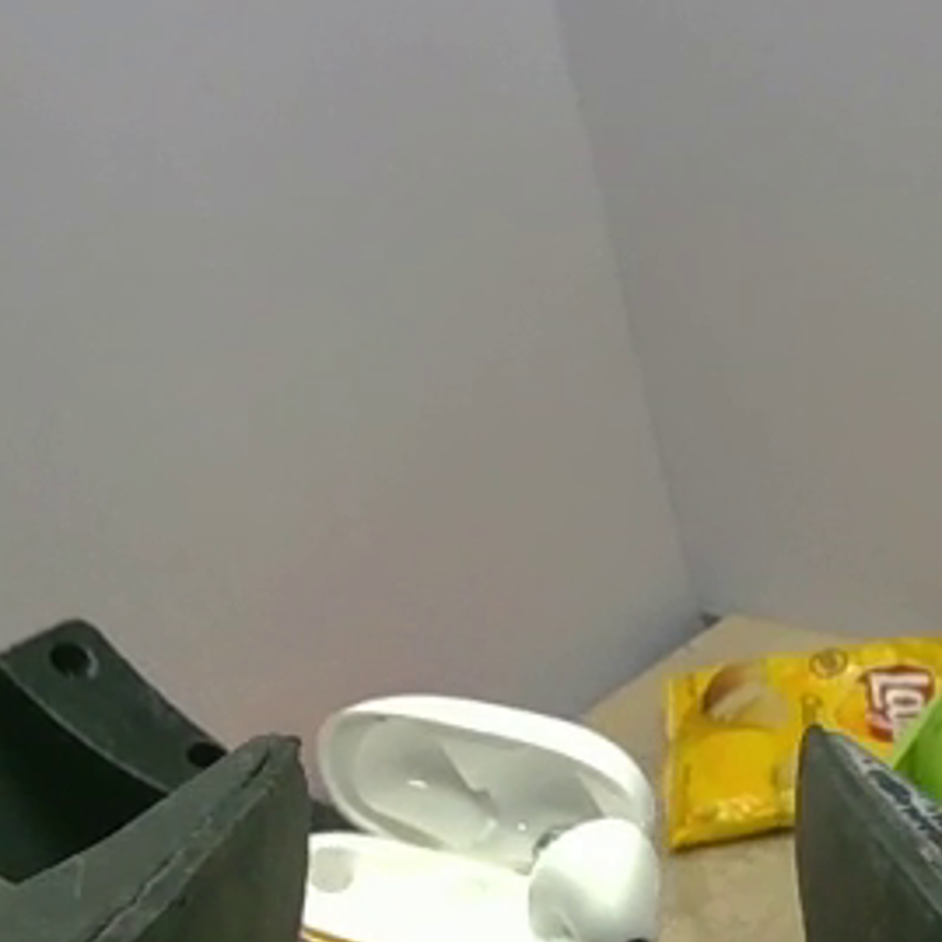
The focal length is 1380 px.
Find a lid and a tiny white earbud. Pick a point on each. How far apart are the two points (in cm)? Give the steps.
Lid: at (453, 775), depth: about 18.9 cm
Tiny white earbud: at (593, 880), depth: about 15.9 cm
Difference in the image plane: about 2.0 cm
Depth difference = 18.9 - 15.9 = 3.0 cm
Total distance = sqrt(difference in the image plane^2 + depth difference^2) = sqrt(2.0^2 + 3.0^2) = 3.6 cm
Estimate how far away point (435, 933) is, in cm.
17.1
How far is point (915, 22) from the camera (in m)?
0.728
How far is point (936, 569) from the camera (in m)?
0.886
